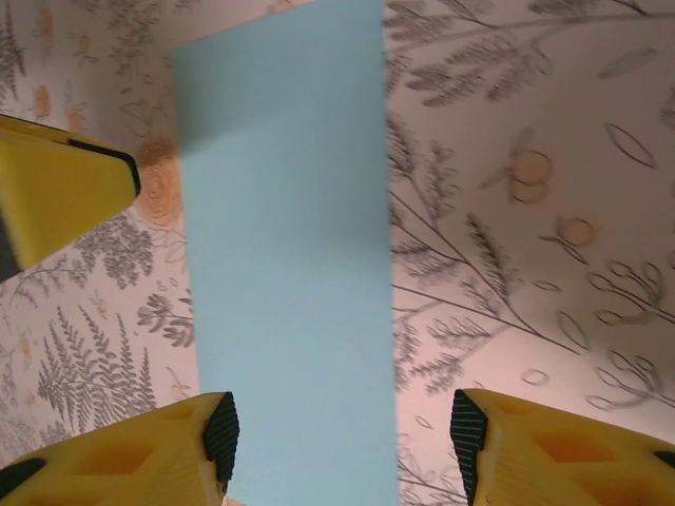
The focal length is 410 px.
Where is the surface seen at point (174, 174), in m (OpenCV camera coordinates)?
(-0.075, -0.035, 0.186)

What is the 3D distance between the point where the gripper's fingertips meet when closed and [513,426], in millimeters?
37

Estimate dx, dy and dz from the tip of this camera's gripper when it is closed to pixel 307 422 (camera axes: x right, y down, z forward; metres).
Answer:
(-0.014, 0.032, 0.069)

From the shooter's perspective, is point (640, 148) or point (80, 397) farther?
point (80, 397)

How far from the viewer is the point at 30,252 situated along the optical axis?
10.9 cm

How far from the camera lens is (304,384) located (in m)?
0.161

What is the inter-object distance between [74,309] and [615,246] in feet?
0.929

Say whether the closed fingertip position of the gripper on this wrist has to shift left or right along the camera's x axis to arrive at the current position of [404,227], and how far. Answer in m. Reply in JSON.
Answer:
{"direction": "right", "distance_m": 0.019}

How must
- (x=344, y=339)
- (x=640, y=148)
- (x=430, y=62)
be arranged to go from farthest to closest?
(x=344, y=339) → (x=430, y=62) → (x=640, y=148)

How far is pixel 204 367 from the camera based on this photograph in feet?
0.633

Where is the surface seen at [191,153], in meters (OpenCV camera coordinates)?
(-0.065, -0.043, 0.177)

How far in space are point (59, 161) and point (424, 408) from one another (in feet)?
0.431

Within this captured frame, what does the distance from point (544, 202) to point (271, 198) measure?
0.309 ft

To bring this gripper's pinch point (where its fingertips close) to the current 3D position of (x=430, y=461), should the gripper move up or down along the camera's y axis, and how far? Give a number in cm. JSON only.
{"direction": "down", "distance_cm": 3.3}

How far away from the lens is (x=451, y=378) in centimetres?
12.8

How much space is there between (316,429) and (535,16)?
15.3cm

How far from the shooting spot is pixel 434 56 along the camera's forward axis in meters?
0.117

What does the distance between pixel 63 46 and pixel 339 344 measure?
0.723ft

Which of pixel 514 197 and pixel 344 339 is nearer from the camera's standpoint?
pixel 514 197

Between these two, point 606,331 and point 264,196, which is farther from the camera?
point 264,196

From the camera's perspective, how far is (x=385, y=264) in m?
0.135

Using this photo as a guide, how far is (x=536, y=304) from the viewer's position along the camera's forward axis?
11.2cm

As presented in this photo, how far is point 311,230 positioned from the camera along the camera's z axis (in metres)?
0.149

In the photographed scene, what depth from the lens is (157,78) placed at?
0.183m

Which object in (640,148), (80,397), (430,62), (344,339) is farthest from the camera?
(80,397)

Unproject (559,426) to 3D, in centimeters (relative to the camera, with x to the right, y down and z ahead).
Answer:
(3.8, 3.0, 7.1)
